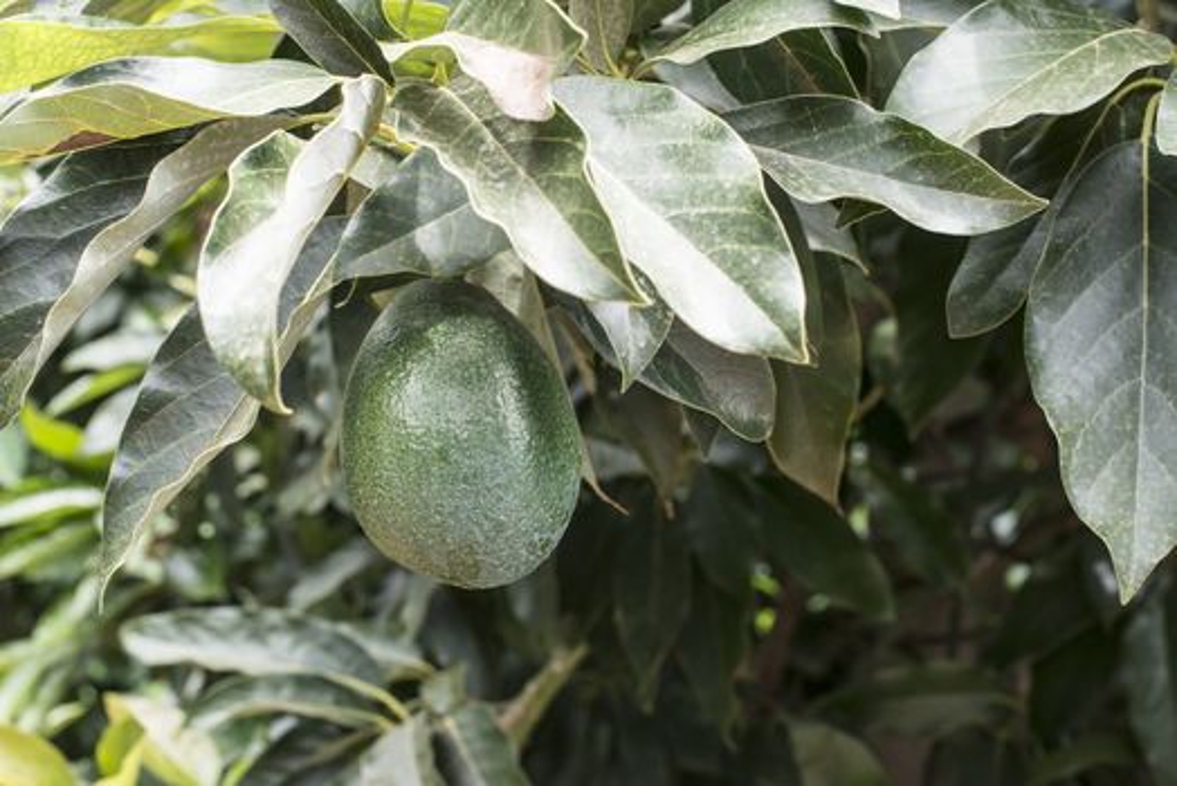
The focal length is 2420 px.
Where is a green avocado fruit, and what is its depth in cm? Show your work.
Position in the image: (459, 439)
Opposite edges: (425, 281), (488, 587)
Span in pixels = sqrt((488 - 425)^2 + (587 - 281)^2) = 312 px
Actual span: about 10.8 cm
Depth = focal length * actual span / span in pixels = 2420 * 10.8 / 312 = 83.8 cm
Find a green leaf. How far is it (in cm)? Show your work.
Position in the image: (189, 414)
Opposite edges: (99, 571), (329, 221)
Span in pixels = sqrt((329 - 99)^2 + (571 - 221)^2) = 419 px
Actual span: about 15.2 cm
Depth = focal length * actual span / span in pixels = 2420 * 15.2 / 419 = 87.8 cm
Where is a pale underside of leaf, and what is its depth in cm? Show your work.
Position in the image: (275, 234)
Opposite edges: (221, 360), (360, 77)
Span in pixels = sqrt((360 - 221)^2 + (360 - 77)^2) = 315 px
Actual span: about 9.8 cm
Depth = focal length * actual span / span in pixels = 2420 * 9.8 / 315 = 75.3 cm
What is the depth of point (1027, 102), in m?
0.87
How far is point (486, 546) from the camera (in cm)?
83.7
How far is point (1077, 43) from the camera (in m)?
0.91
